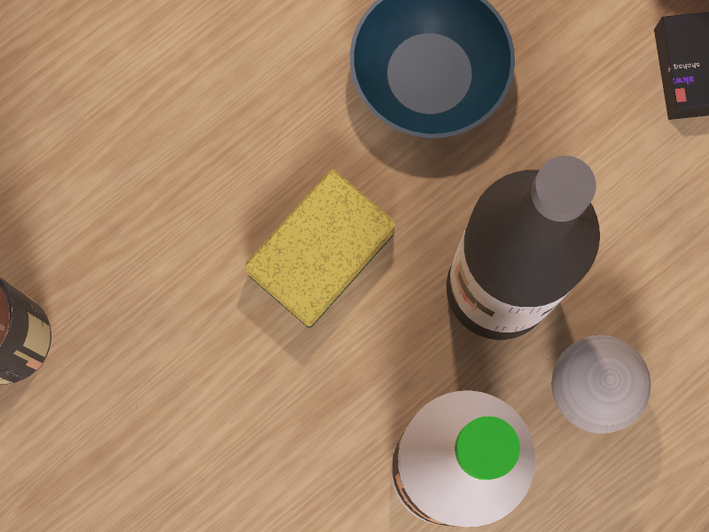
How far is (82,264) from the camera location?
0.96m

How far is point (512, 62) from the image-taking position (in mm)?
955

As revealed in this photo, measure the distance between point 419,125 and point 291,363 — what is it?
0.636ft

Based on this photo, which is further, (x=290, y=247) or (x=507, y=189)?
(x=290, y=247)

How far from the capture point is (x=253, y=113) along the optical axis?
3.235 ft

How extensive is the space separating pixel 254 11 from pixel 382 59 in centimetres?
10.3

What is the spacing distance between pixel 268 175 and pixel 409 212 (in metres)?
0.10

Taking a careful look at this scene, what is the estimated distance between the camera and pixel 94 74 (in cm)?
99.1

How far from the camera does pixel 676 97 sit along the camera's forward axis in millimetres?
960

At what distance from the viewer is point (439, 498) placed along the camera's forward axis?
731 mm

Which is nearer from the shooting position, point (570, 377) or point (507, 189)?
point (507, 189)

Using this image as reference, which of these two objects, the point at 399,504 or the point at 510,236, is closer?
the point at 510,236

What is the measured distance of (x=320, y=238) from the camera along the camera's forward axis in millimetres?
933

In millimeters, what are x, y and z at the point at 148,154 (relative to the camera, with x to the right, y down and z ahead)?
(-150, -81, 980)

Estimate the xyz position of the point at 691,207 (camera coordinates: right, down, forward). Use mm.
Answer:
(244, -43, 974)

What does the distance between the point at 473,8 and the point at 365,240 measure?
190 millimetres

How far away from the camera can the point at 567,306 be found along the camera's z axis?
0.96 metres
